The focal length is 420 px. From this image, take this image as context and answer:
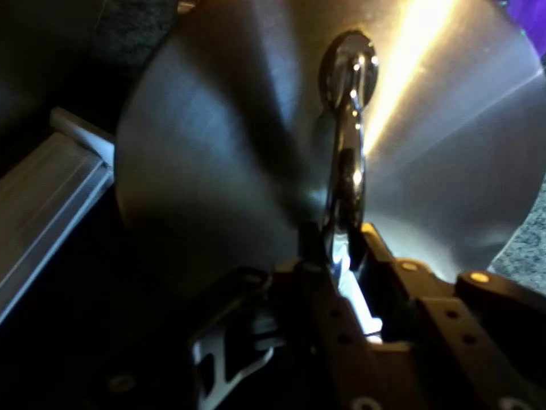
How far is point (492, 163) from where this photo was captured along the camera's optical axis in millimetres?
171

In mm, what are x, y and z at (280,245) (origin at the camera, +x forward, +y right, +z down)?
(177, 3, 17)

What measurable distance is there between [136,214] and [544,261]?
0.654 meters

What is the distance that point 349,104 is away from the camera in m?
0.146

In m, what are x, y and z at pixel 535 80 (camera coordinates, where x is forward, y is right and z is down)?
(0.153, 0.093, -0.044)

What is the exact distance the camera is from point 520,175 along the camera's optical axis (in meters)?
0.175

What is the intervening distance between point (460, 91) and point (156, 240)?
13.2cm

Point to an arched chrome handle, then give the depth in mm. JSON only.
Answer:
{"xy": [348, 136], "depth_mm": 149}

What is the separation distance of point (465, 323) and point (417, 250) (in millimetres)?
94

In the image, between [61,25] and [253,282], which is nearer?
[253,282]

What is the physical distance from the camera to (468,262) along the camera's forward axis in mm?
195

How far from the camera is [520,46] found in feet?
0.478

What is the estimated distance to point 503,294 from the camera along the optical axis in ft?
0.372

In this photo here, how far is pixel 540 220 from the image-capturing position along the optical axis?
1.942ft

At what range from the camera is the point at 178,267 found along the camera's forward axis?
18.2 centimetres

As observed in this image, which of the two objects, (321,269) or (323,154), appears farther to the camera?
(323,154)

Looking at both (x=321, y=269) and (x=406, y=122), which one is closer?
(x=321, y=269)

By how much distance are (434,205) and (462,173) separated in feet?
0.054
